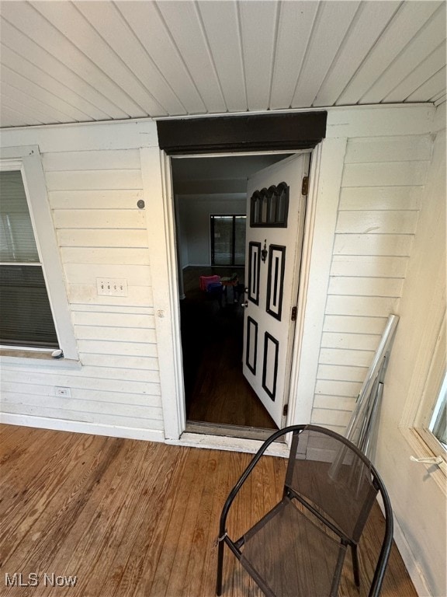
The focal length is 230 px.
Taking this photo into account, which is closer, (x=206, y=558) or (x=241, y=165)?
(x=206, y=558)

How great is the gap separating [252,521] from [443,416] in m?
1.16

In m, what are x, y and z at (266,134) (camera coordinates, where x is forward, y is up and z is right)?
(1.23, 0.87, 0.23)

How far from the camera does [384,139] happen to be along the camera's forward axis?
3.80 ft

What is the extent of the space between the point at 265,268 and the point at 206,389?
1.38 metres

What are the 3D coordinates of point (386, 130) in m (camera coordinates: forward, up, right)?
(1.15, 0.84, 0.81)

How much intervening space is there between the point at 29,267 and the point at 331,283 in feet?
6.81

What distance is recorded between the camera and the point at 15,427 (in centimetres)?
198

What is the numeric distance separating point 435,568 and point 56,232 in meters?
2.59

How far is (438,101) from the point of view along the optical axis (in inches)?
42.1

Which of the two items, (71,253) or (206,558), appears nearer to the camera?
(206,558)

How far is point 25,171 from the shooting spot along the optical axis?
144 cm

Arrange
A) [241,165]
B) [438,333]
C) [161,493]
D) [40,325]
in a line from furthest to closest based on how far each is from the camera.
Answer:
[241,165] → [40,325] → [161,493] → [438,333]

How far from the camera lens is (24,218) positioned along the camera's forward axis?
5.24ft

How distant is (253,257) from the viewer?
83.7 inches

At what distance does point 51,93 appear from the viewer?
1060 millimetres

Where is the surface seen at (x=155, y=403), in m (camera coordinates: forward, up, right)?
(1.75, -0.80, -0.52)

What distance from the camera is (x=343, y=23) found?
70cm

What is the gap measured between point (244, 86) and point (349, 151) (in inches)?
24.2

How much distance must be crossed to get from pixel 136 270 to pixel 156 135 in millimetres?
789

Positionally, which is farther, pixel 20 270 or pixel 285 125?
pixel 20 270

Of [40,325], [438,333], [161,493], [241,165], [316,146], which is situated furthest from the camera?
[241,165]

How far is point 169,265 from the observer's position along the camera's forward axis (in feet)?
4.84
